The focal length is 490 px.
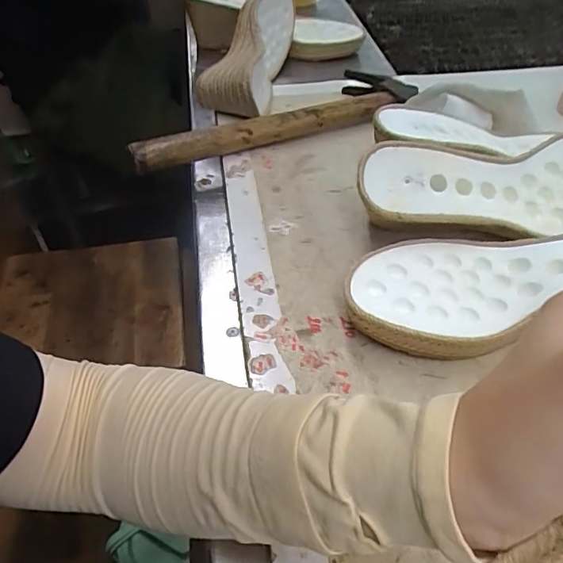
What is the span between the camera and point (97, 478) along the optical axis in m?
0.247

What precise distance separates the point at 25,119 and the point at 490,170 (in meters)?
1.061

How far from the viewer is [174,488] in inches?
8.47

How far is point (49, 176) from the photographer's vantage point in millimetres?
1210

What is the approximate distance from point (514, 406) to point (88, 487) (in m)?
0.209

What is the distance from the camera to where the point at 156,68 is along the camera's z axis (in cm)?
108.7

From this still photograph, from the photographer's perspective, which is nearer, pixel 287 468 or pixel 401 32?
pixel 287 468

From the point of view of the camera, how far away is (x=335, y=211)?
408 millimetres

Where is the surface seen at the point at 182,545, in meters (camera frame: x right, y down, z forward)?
(-0.143, 0.383, 0.711)

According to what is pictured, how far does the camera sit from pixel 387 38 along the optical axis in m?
0.761

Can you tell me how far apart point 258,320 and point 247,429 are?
0.129m

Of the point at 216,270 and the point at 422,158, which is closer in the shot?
the point at 422,158

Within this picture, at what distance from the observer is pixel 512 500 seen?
0.455 ft

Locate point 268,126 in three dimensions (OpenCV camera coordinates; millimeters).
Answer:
(-12, -146, 462)

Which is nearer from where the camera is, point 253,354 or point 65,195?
point 253,354

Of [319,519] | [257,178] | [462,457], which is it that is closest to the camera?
[462,457]

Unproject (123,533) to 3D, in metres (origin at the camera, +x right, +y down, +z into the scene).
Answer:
(-0.211, 0.335, 0.652)

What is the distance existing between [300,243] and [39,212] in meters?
1.130

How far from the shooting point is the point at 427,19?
0.795 m

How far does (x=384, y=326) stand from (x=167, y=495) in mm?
148

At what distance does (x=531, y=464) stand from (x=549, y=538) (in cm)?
3.5

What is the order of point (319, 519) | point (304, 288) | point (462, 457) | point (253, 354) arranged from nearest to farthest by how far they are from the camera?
point (462, 457)
point (319, 519)
point (253, 354)
point (304, 288)

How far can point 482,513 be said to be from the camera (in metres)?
0.146
